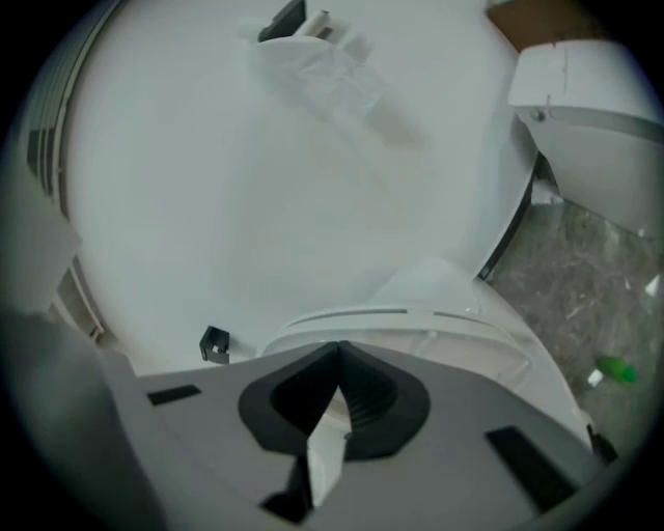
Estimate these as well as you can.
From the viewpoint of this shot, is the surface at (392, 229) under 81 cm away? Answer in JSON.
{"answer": true}
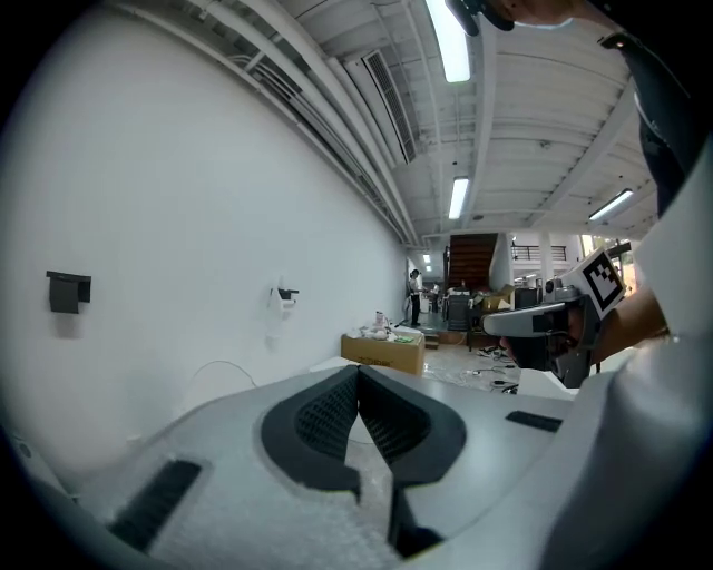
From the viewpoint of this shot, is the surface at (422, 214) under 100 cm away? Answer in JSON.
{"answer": false}
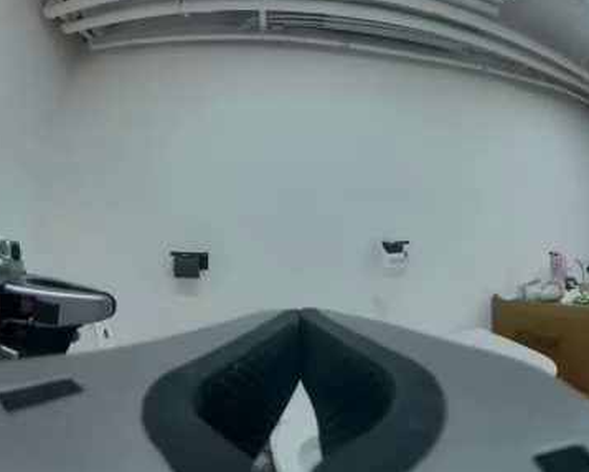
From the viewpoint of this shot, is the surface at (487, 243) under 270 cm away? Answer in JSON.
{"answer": true}
